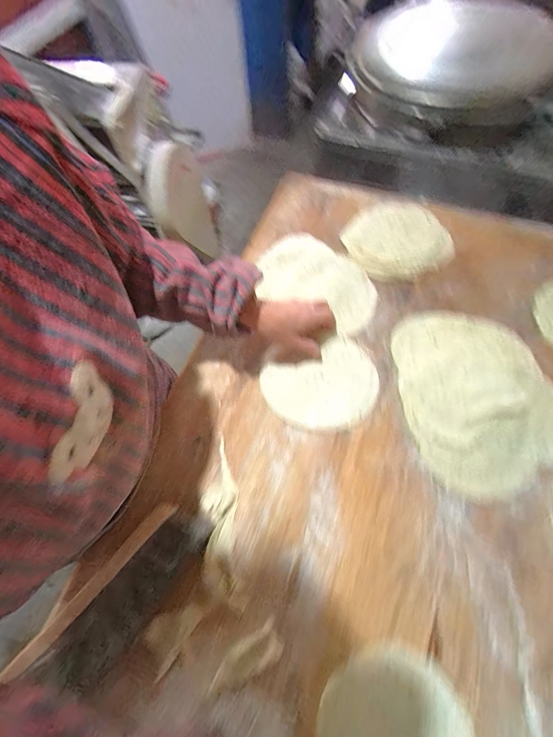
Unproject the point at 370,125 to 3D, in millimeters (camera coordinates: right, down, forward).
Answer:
(316, -813, 973)

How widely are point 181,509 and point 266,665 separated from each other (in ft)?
0.623

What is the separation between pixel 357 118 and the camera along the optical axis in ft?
3.326

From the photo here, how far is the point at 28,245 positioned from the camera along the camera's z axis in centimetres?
17.9

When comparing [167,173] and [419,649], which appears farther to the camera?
[167,173]

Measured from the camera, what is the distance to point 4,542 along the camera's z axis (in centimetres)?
17.2

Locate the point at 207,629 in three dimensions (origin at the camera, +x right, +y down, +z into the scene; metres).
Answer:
(-0.079, 0.300, 0.334)

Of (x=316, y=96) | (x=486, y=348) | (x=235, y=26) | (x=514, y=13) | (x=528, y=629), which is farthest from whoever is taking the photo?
(x=316, y=96)

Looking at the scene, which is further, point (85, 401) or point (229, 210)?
point (229, 210)

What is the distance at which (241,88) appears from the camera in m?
1.974

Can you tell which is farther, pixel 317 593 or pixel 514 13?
pixel 514 13

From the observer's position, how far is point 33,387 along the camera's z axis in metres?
0.163

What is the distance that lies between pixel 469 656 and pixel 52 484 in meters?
0.446

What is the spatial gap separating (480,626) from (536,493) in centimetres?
17.3

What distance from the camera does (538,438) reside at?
1.282 ft

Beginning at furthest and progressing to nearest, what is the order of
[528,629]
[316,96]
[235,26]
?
1. [316,96]
2. [235,26]
3. [528,629]

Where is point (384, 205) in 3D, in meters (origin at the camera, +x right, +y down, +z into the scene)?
(0.216, -0.327, 0.584)

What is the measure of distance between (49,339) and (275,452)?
302mm

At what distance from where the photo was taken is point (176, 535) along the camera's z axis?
0.360 metres

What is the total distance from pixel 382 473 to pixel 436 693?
0.219 metres

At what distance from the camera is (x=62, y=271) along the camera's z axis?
0.195 m

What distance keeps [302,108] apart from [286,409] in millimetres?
2646

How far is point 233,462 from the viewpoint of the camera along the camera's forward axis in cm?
40.8
